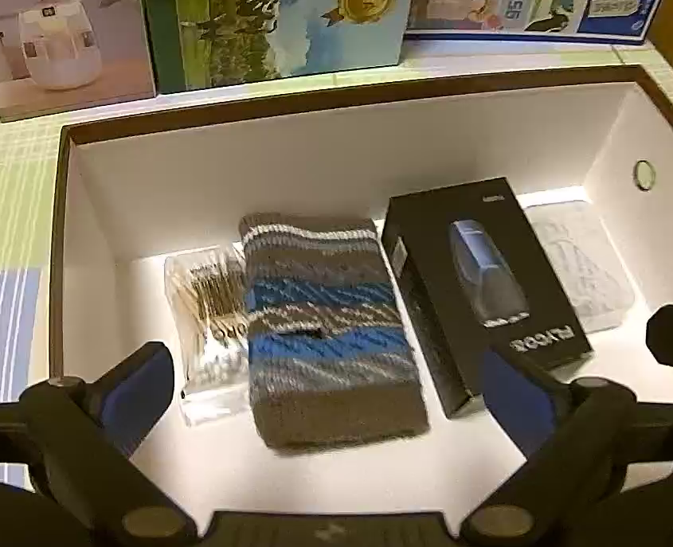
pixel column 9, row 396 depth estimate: 30.2 cm
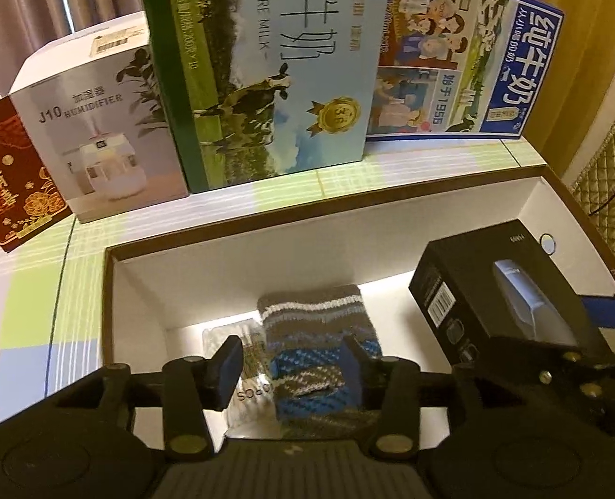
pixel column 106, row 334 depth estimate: 15.6 cm
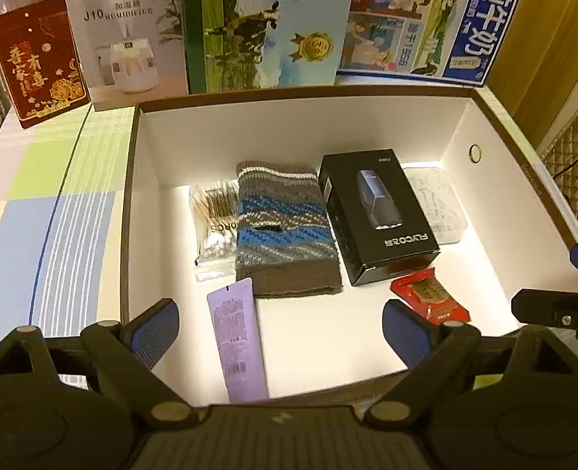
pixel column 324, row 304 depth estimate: 33.0 cm
